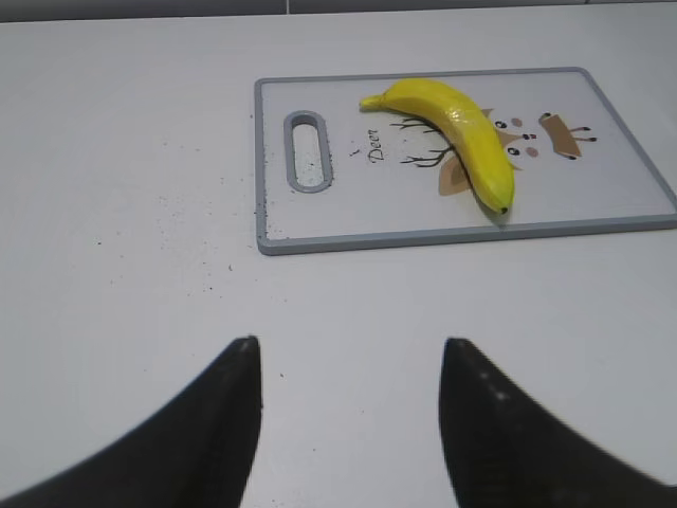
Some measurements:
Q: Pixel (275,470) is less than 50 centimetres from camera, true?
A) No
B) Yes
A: B) Yes
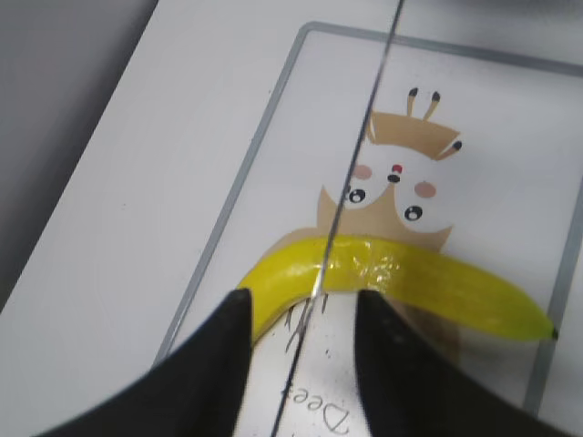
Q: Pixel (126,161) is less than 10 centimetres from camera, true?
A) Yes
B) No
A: B) No
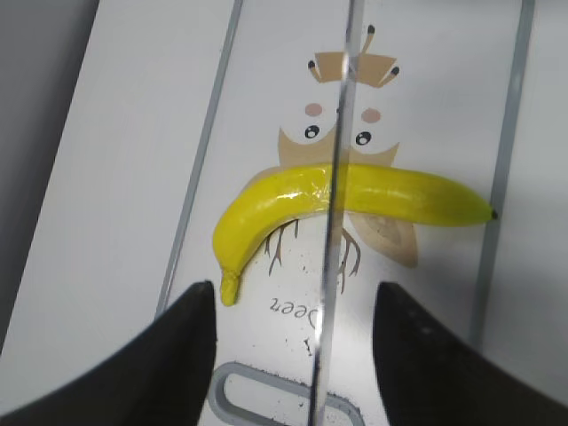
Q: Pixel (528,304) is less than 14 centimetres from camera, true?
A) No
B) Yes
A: A) No
